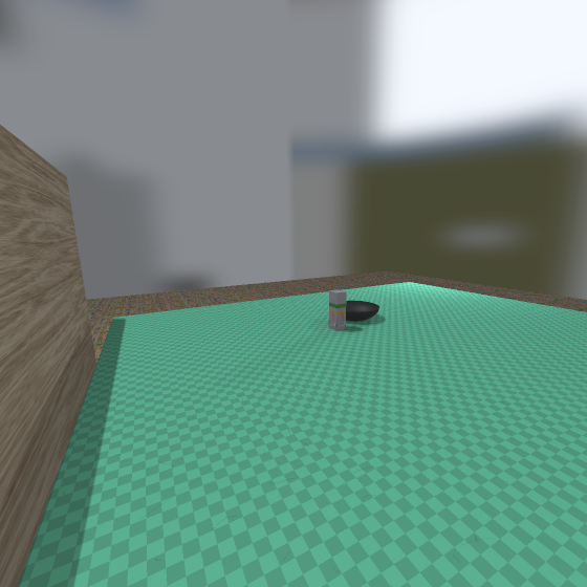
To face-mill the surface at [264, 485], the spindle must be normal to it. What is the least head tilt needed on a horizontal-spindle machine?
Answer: 90°
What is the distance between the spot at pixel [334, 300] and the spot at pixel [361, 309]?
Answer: 14 centimeters
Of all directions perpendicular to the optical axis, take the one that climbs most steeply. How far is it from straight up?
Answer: 11°
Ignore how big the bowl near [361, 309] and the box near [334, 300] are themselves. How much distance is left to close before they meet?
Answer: 2 centimeters
